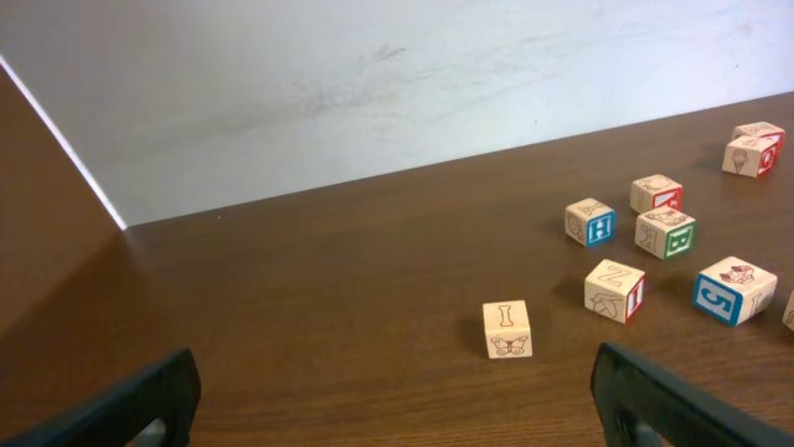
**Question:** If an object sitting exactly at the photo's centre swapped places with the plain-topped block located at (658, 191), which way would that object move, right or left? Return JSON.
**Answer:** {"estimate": "right"}

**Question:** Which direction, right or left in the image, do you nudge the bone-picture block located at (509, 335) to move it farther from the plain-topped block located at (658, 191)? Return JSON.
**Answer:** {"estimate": "left"}

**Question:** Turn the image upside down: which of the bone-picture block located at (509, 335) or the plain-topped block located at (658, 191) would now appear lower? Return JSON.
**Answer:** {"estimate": "the plain-topped block"}

